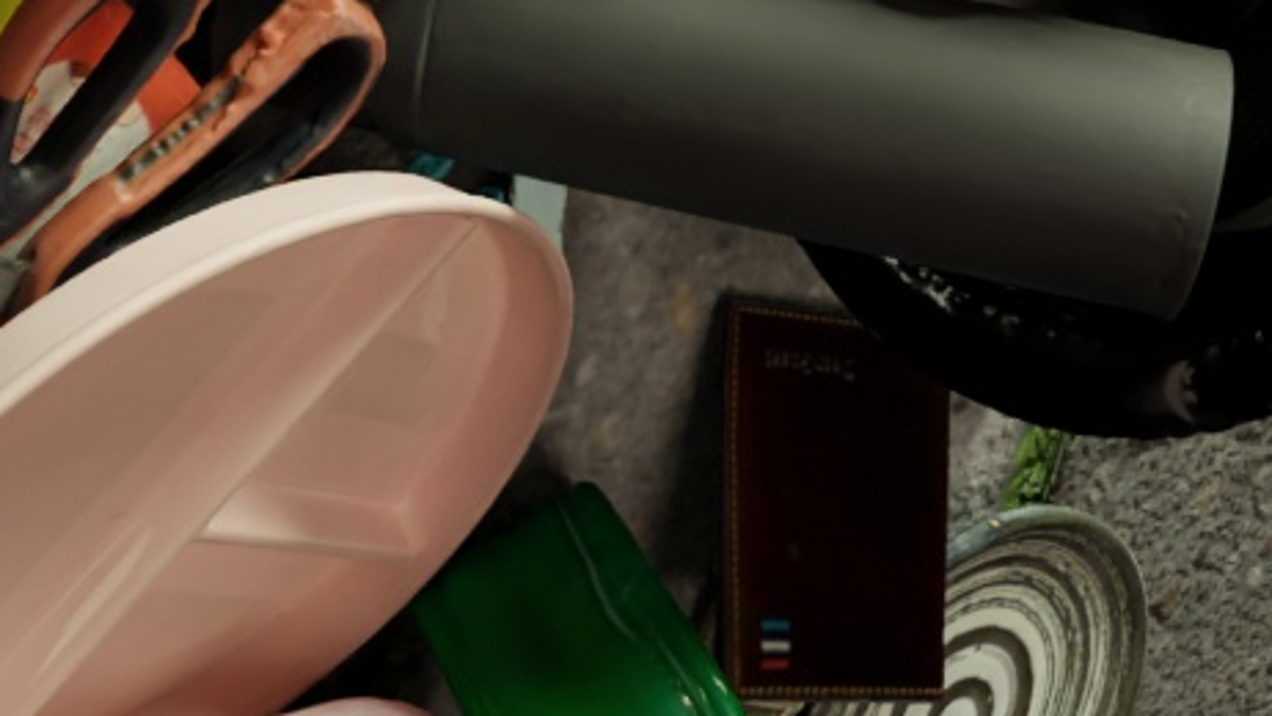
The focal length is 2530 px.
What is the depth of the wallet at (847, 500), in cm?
79.5
